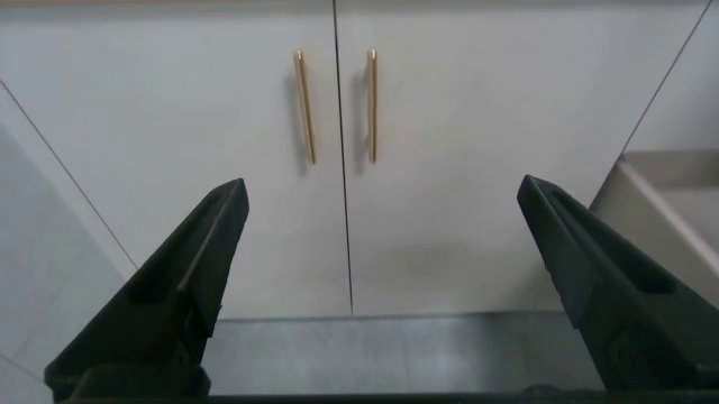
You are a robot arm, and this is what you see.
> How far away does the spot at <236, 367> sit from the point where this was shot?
78.7 cm
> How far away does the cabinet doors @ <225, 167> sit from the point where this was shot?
55.9 cm
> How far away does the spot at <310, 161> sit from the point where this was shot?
52.7 cm
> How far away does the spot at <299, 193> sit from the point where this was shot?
59.8 cm
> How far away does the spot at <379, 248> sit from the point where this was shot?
70.3 cm
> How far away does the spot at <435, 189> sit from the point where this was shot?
59.9 cm
